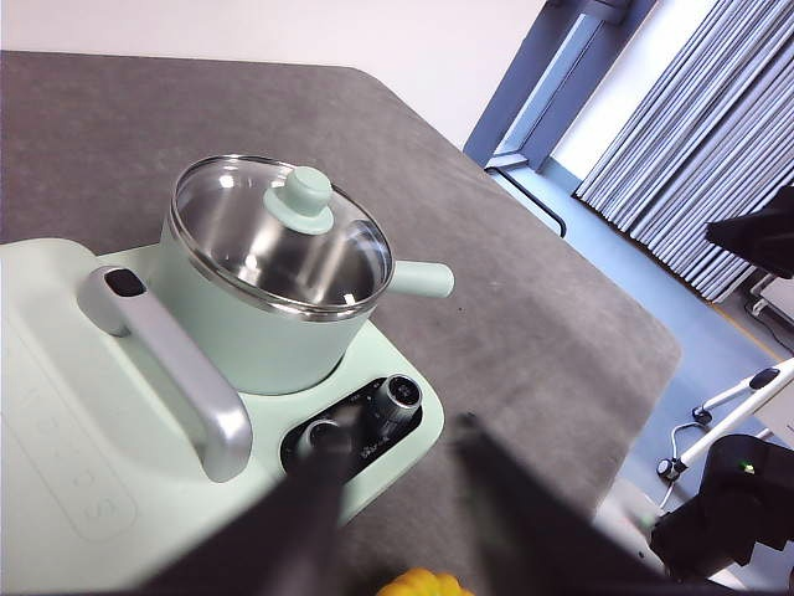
<question>What's the left-right separation from the fingertips to the lid?
[a] left 4 in
[b] right 4 in</question>
<answer>[a] left 4 in</answer>
<question>What lateral offset separates the chrome handle at 114,298 from the gripper's fingertips?
[a] left 6 in
[b] right 6 in</question>
<answer>[a] left 6 in</answer>
<question>Robot, how far forward along the gripper's axis is the lid from your fingertips?
[a] 10 in
[b] 6 in</question>
<answer>[a] 10 in</answer>
<question>How far ahead, along the approach direction, is the chrome handle at 114,298 from the gripper fingers?
[a] 7 in
[b] 29 in
[c] 4 in
[d] 15 in</question>
<answer>[a] 7 in</answer>
